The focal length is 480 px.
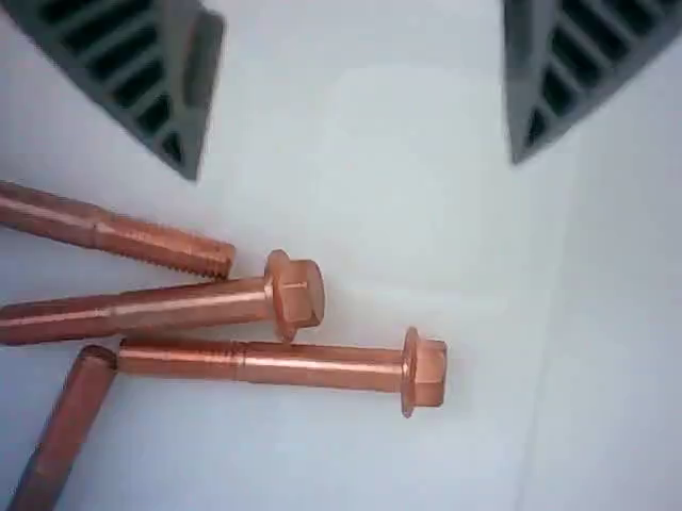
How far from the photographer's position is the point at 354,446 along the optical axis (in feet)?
0.71

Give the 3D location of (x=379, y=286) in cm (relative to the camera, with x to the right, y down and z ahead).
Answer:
(2.4, 1.8, 22.8)

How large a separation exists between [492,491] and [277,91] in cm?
21.0

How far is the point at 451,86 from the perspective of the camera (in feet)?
0.80

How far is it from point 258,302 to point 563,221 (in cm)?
15.3

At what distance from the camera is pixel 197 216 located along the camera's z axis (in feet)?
0.75

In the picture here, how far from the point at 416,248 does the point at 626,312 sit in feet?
0.34

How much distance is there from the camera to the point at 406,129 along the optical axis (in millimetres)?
241

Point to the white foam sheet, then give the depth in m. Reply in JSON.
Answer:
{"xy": [598, 350], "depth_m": 0.226}

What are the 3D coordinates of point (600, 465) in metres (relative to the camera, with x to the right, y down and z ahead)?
(0.121, 0.097, 0.216)

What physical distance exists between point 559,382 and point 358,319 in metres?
0.10

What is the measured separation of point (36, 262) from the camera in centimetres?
21.8

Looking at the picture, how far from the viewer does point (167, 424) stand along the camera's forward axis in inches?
8.46

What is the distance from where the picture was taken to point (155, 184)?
9.07 inches

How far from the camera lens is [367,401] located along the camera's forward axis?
0.22m
